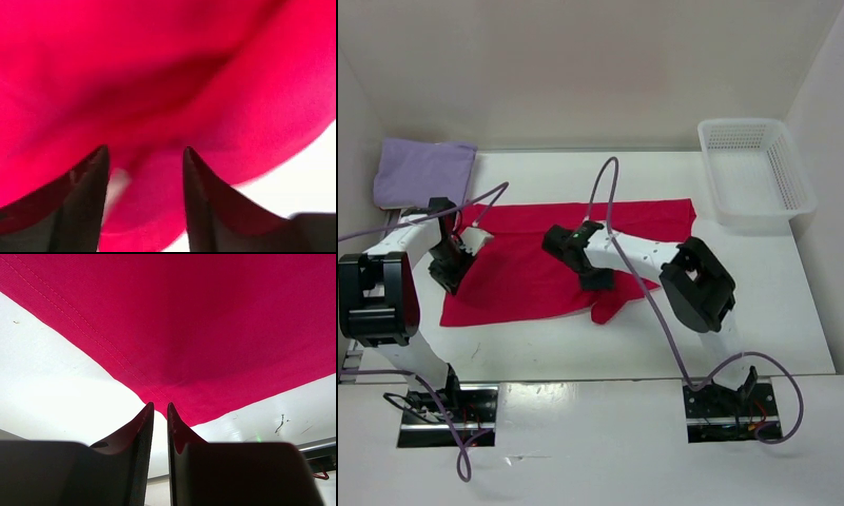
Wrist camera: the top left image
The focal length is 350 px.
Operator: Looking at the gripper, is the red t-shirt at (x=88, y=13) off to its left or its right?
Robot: My answer: left.
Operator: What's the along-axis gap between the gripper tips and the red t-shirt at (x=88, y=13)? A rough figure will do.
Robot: Roughly 4 cm.
